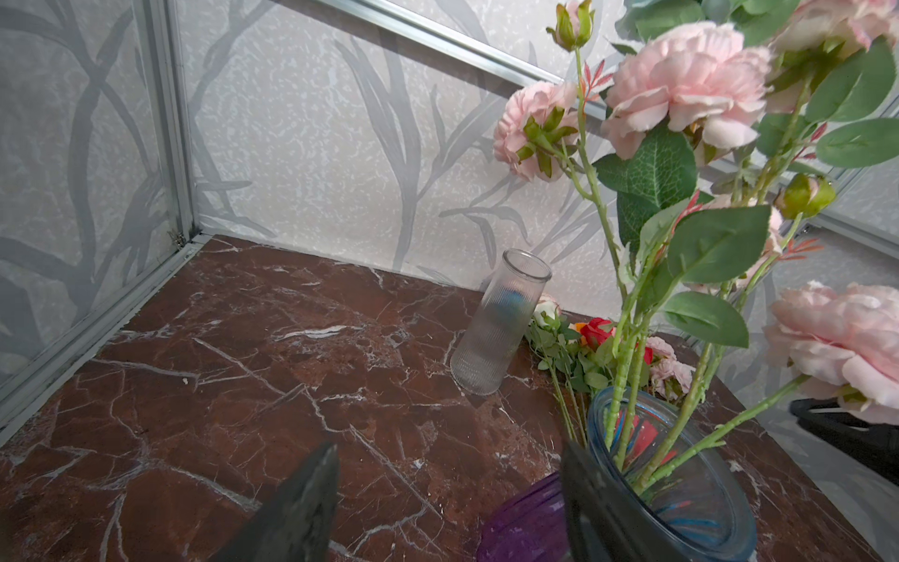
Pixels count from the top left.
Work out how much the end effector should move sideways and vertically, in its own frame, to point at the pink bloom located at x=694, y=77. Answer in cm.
Move 13.1cm to the right and 10.3cm up.

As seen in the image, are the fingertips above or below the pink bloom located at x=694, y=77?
The fingertips appear below the pink bloom located at x=694, y=77 in the image.

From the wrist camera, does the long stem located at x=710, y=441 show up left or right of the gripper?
My answer: right.

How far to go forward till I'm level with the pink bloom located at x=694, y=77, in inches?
About 5.0in along the axis.

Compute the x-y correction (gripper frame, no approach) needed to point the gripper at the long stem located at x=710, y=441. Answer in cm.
Go 18.6cm to the right and 10.7cm down.

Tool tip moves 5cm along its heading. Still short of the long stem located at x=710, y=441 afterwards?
yes

